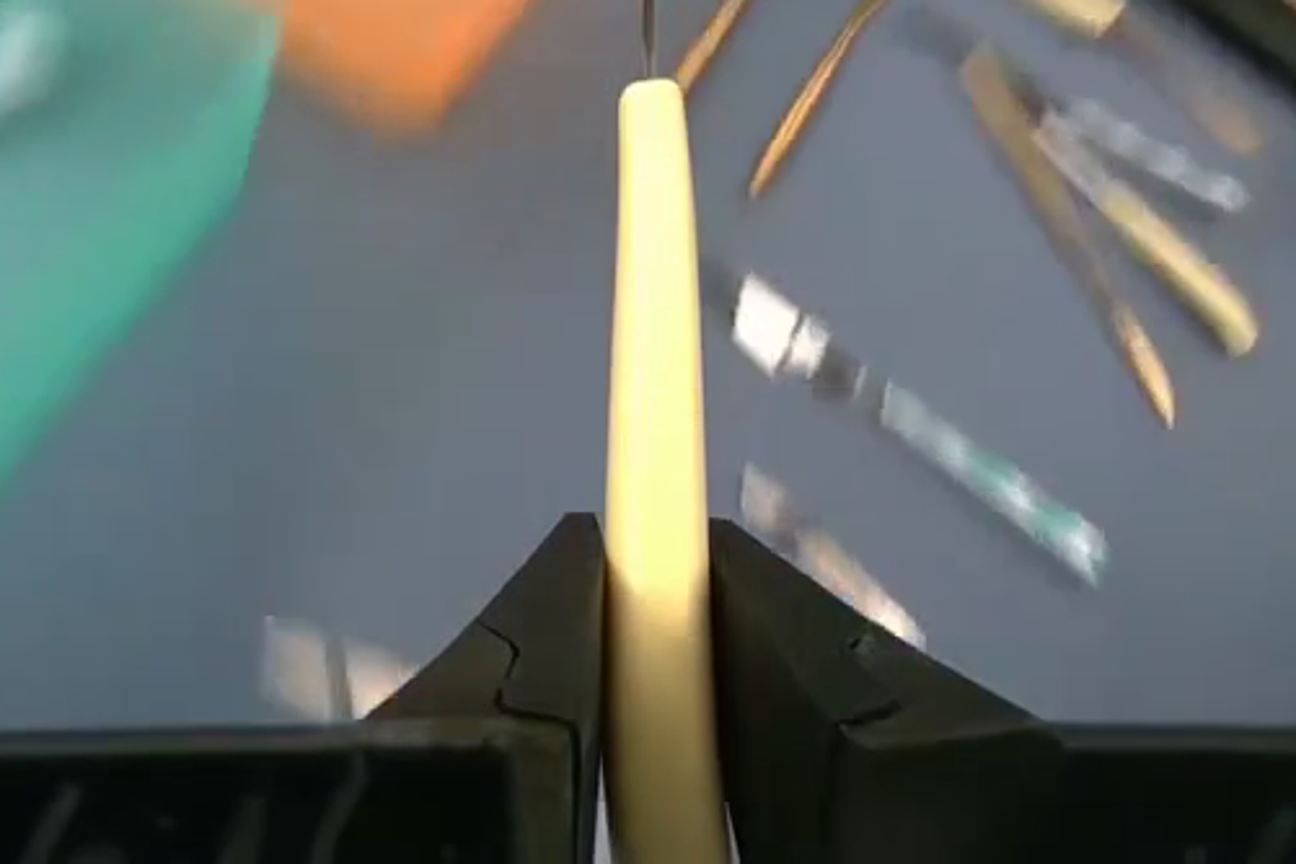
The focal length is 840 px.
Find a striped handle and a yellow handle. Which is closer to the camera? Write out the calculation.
Striped handle: pixel (968, 464), depth ≈ 35.5 cm
Yellow handle: pixel (663, 761), depth ≈ 7.7 cm
Comparison: 7.7 < 35.5
Answer: yellow handle
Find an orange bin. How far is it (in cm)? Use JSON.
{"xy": [399, 6], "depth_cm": 27.1}
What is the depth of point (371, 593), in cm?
26.4
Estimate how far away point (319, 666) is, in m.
0.25
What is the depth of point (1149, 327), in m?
0.43
